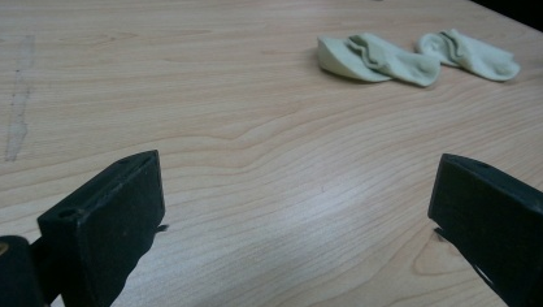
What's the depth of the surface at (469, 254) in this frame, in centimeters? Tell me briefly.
The surface at (469, 254) appears at a camera distance of 7.8 cm.

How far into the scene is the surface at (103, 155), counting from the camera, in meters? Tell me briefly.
The depth of the surface at (103, 155) is 0.163 m.

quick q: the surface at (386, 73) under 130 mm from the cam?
No

